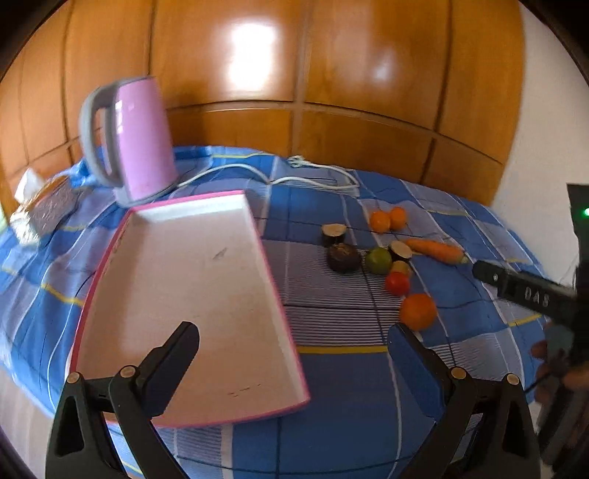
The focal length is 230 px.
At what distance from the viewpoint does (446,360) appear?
168 millimetres

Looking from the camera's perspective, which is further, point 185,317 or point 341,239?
point 341,239

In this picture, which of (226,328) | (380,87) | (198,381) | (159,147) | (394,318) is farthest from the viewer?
(380,87)

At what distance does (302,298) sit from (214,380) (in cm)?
11.6

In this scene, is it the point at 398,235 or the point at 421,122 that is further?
the point at 421,122

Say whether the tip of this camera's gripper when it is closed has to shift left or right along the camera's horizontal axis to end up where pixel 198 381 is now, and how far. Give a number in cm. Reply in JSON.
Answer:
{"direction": "left", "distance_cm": 7.2}

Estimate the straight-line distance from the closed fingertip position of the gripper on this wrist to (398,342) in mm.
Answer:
64

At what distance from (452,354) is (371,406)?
0.108 m

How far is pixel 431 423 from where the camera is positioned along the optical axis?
123 mm

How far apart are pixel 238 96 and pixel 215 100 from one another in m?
0.058

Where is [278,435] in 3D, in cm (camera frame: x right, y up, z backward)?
(-1.0, -12.6, -12.3)

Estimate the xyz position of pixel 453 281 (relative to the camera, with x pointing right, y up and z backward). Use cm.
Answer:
(23.2, -3.6, -26.2)

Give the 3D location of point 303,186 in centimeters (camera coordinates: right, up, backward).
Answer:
(2.2, 12.7, -40.2)

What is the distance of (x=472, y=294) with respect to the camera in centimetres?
23.8

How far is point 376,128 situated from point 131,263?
589mm

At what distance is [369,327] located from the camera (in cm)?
20.1

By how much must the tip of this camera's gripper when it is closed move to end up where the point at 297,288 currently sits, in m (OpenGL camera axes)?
(0.006, 0.001, -0.103)

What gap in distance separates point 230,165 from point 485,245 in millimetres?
607

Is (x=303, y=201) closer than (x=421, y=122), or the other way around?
(x=303, y=201)

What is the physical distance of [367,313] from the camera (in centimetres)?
21.4

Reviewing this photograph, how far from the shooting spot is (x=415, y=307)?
18.9 centimetres

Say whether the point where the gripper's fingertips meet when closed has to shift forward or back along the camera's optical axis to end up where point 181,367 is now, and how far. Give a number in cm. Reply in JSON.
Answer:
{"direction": "back", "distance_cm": 5.0}

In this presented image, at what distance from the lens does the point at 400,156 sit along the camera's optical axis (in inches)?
20.69

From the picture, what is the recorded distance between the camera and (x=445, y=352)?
175 millimetres

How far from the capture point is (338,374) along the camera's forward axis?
0.535ft

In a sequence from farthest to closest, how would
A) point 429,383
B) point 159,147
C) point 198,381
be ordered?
point 159,147 > point 198,381 > point 429,383

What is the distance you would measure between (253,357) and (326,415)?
0.243ft
